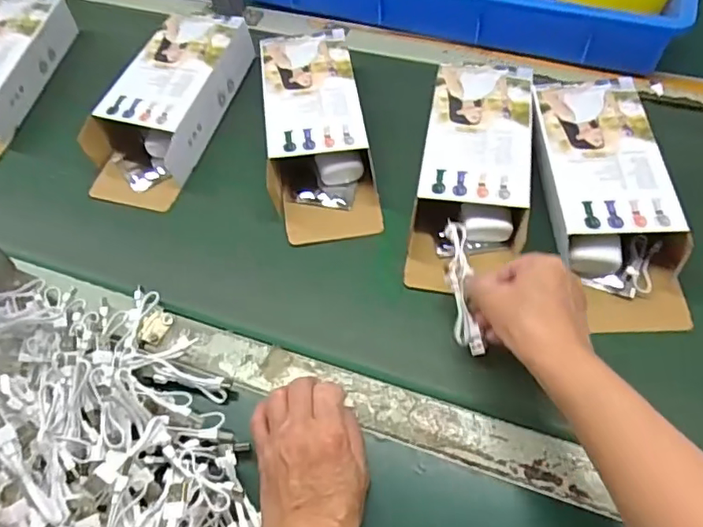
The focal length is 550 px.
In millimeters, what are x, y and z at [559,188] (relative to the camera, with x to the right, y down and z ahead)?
(184, -66, 489)

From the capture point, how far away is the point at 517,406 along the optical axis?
0.429 metres

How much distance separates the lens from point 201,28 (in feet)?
2.105

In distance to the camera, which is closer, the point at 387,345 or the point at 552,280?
the point at 552,280

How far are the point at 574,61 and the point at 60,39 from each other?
2.042ft

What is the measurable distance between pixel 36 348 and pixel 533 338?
372 millimetres

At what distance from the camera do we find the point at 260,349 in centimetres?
47.4

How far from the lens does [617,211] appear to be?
1.534ft

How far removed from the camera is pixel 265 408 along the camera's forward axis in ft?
1.330

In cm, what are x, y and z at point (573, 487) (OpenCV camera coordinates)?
(15.9, 16.0, 39.6)

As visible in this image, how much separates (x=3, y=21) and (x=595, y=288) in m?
0.747

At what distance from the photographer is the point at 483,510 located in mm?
389

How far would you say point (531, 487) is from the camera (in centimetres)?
39.6

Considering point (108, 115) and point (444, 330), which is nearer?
point (444, 330)

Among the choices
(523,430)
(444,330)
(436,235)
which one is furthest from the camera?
(436,235)

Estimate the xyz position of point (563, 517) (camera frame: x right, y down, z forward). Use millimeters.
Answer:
(146, 175, 382)

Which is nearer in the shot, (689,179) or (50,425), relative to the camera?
(50,425)

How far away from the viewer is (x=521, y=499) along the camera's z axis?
0.391 m

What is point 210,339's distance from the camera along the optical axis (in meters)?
0.483

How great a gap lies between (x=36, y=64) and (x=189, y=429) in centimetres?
50.6

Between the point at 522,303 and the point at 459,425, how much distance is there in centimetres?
11.9

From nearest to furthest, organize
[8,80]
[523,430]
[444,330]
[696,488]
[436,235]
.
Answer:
[696,488] < [523,430] < [444,330] < [436,235] < [8,80]

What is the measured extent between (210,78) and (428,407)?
0.419 m
